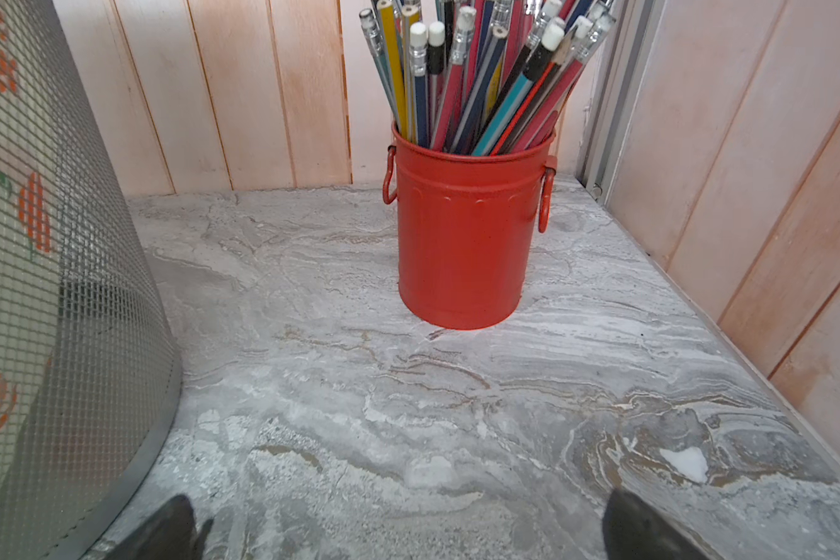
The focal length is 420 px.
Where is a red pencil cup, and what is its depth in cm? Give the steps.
Location: (463, 246)
Edge pixels: (398, 233), (533, 233)
Apparent size = 533 - 398 = 135 px
True size ≈ 8.6 cm
Depth = focal length · true size / apparent size = 420 · 8.6 / 135 = 26.8 cm
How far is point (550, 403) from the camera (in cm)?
24.7
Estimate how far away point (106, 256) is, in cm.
19.1
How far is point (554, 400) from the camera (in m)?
0.249
